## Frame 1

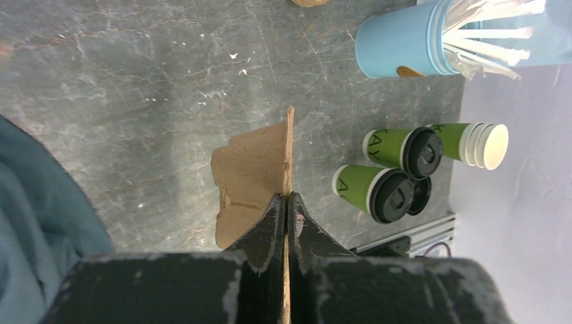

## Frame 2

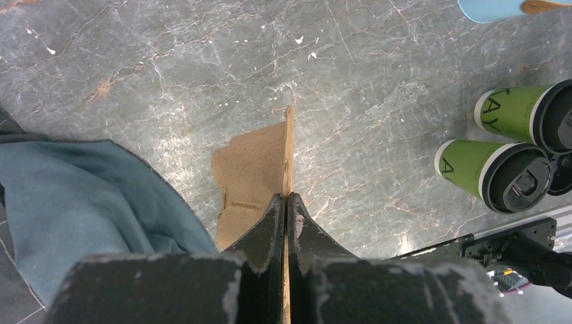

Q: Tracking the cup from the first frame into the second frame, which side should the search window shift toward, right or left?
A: right
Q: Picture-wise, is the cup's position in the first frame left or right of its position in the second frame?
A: left
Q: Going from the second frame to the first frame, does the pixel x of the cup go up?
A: no
